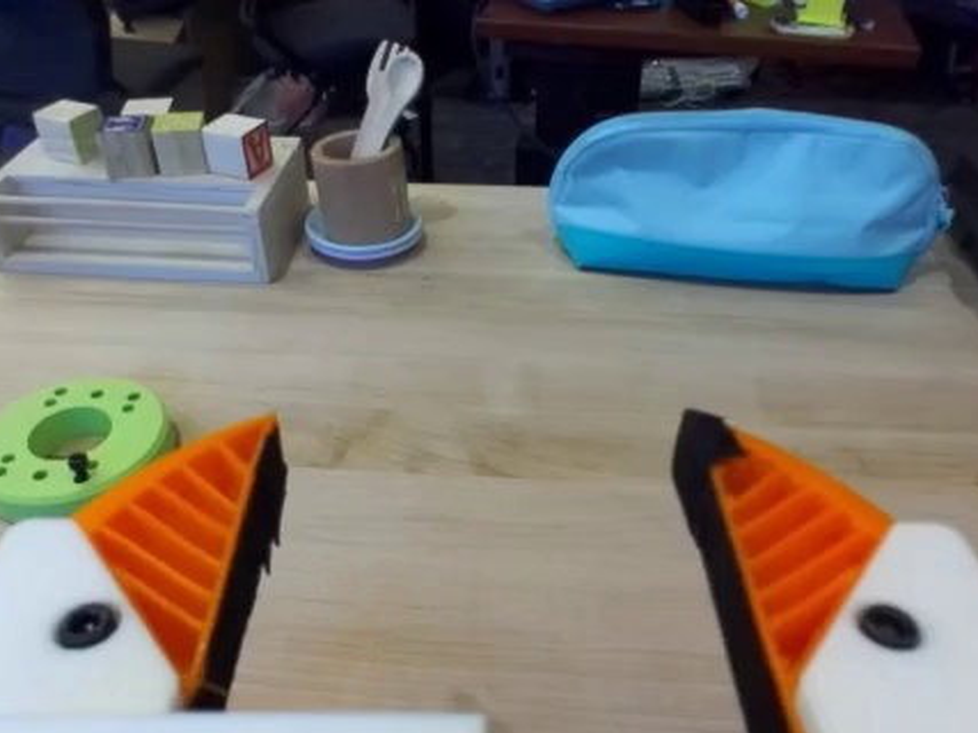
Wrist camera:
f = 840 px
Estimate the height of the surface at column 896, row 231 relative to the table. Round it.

4 centimeters.

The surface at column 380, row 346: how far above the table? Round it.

0 centimeters.

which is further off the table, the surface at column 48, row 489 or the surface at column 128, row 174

The surface at column 128, row 174.

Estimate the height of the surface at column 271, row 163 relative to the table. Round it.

5 centimeters.

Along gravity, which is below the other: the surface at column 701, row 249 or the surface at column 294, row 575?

The surface at column 294, row 575.

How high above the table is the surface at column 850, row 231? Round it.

4 centimeters.

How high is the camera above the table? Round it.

29 centimeters.

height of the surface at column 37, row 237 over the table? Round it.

2 centimeters.

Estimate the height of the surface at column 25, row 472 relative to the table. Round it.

2 centimeters.

